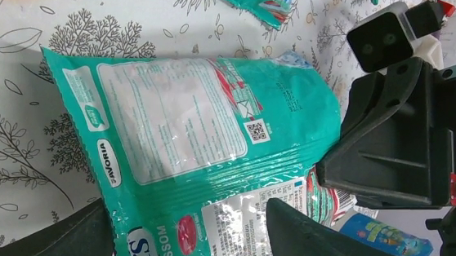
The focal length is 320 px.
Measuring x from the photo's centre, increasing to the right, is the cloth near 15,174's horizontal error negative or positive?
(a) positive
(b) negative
(b)

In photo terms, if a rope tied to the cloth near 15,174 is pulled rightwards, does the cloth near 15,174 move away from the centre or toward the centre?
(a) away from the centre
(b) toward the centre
(b)

